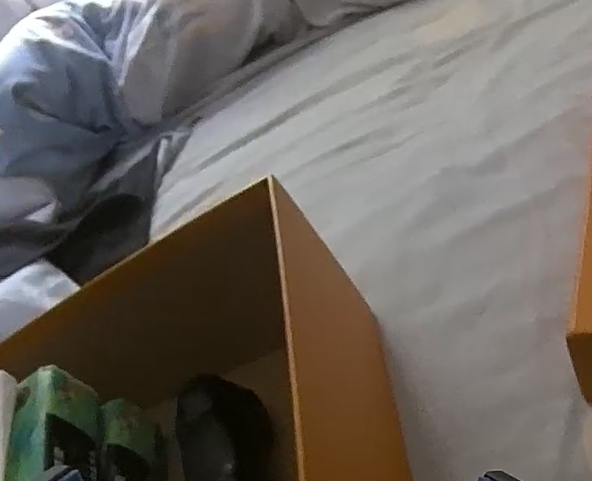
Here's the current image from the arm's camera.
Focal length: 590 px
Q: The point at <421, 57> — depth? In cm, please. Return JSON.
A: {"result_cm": 62.1}
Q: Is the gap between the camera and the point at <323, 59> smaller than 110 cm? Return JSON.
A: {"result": true}
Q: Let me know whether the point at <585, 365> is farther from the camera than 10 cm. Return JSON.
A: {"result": true}
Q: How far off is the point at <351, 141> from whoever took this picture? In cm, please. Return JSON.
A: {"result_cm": 55.1}
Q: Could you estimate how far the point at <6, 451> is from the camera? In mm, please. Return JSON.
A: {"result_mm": 268}
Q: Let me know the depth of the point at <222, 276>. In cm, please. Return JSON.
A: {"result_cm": 33.6}
